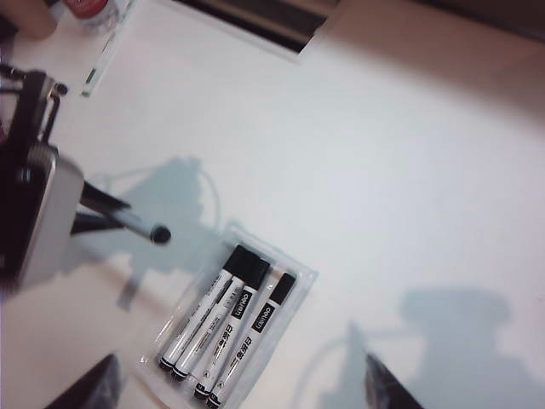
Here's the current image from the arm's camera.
Left/right offset of the marker at pixel <237, 260> with respect to the end effector in cm? Roughly is fine. left: 4
What advance is still needed to bring the fingertips level with the marker at pixel <237, 260> in cm? Roughly is fine. Just the number. 26
